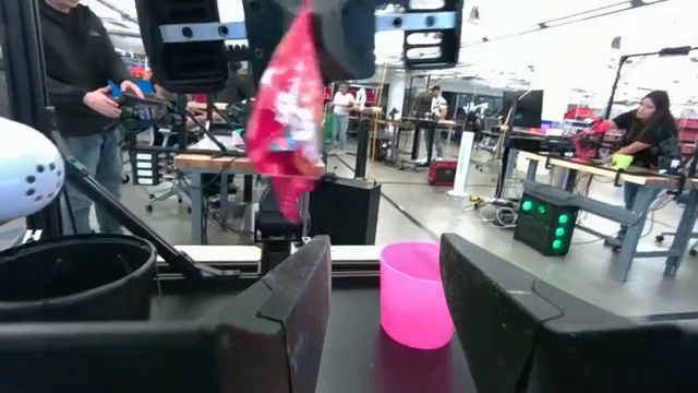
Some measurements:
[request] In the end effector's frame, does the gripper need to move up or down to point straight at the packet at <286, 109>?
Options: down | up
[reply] up
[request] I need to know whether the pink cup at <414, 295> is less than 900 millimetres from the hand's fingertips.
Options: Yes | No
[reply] Yes
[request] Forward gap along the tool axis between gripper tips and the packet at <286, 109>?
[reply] 1.5 centimetres.
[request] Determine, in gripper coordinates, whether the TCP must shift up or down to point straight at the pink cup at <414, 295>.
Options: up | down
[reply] down
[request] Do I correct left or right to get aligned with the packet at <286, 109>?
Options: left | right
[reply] left
